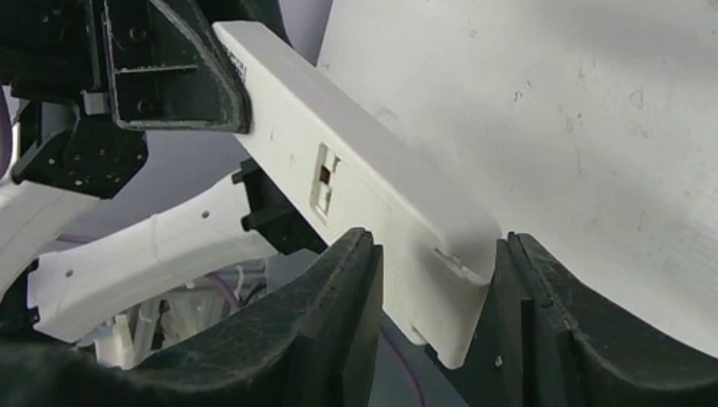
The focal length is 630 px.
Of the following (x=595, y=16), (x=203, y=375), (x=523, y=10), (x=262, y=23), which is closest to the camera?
(x=203, y=375)

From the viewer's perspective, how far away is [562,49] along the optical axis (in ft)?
1.440

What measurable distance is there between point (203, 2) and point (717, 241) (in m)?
0.296

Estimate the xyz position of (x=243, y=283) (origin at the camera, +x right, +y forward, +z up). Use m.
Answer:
(-0.154, 0.908, -0.108)

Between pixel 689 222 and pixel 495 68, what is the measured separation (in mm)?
215

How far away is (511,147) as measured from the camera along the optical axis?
1.591 feet

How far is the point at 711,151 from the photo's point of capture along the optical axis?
0.336 metres

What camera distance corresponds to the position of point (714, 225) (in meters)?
0.334

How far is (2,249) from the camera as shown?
0.460 metres

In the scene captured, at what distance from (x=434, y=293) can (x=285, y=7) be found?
68.4 centimetres

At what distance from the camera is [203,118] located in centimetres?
24.6

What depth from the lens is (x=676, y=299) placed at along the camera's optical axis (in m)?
0.355

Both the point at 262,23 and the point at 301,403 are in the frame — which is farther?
the point at 262,23

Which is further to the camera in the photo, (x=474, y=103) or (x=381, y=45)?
(x=381, y=45)

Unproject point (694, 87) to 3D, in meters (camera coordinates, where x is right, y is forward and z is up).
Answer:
(0.199, 0.346, 0.068)

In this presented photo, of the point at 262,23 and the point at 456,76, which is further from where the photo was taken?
the point at 456,76

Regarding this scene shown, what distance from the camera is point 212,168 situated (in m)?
0.838

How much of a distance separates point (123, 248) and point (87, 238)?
0.288m

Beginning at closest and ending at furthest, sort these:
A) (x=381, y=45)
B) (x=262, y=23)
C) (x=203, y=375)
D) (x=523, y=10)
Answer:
(x=203, y=375) < (x=262, y=23) < (x=523, y=10) < (x=381, y=45)

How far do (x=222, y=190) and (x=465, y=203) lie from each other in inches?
15.83

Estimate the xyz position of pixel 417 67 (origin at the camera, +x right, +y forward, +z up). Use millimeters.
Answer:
(58, 605, 133)

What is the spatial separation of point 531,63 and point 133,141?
284 mm

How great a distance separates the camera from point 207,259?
1.791 feet
